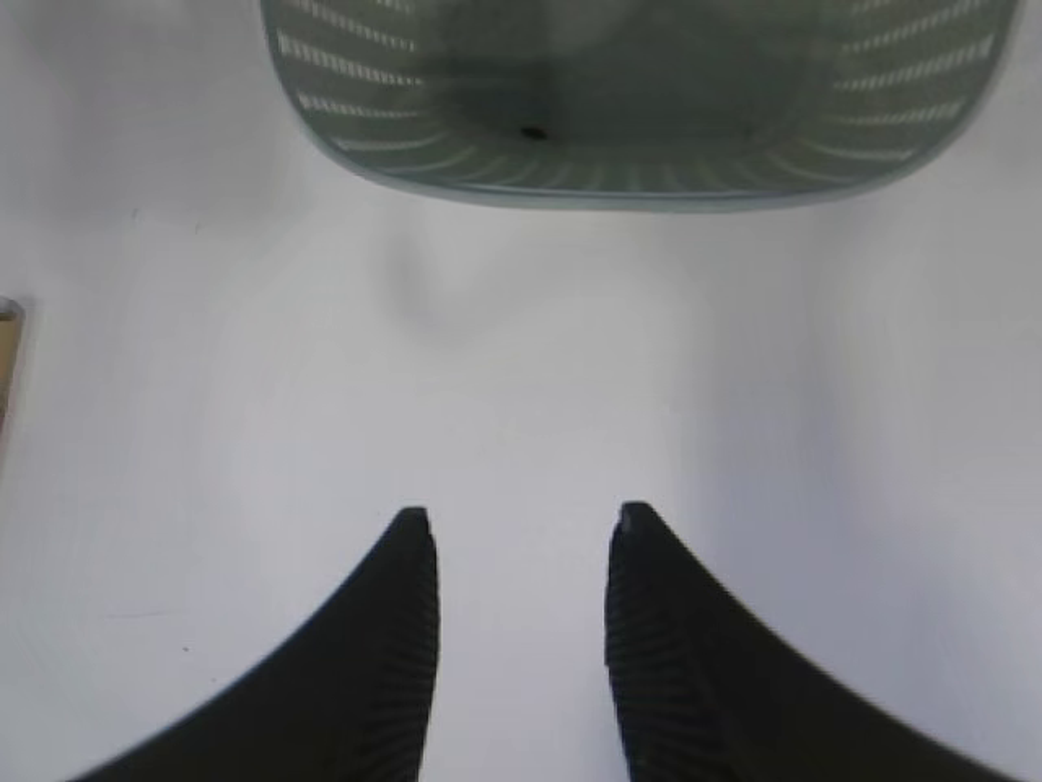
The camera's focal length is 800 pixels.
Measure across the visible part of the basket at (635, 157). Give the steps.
Actual size ~ 13.5 cm
Opposite edges: (292, 105), (979, 105)
Size in the image = 979 - 292 = 687 px
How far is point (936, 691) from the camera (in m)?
0.263
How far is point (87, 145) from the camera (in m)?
0.271
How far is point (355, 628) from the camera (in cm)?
8.3
